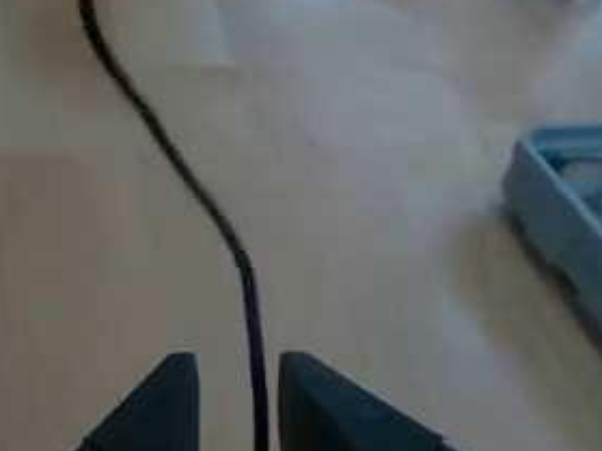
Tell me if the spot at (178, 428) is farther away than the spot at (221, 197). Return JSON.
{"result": false}
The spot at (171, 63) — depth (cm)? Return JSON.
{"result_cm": 24.9}
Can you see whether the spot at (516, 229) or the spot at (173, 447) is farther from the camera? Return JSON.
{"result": "spot at (516, 229)"}
